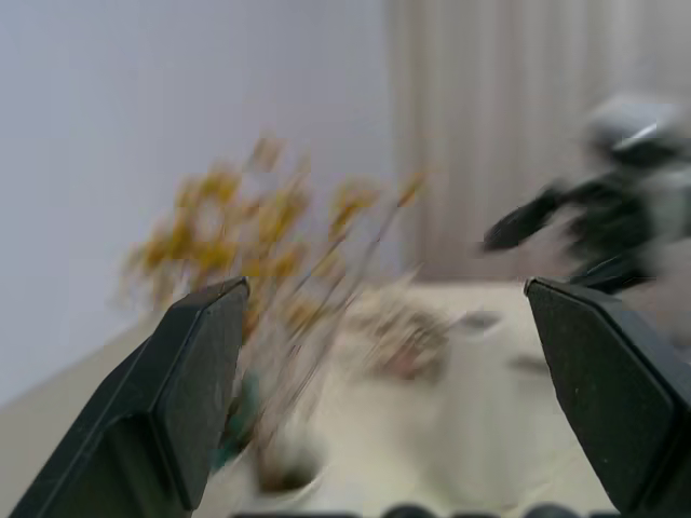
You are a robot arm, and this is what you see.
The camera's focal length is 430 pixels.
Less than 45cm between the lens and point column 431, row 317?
no

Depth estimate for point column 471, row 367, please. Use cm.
approx. 30.9cm

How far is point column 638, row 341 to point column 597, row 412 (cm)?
approx. 1.6cm

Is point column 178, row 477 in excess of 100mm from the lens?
no

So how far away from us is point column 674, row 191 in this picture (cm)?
approx. 23.9cm

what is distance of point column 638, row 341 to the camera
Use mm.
approx. 68mm

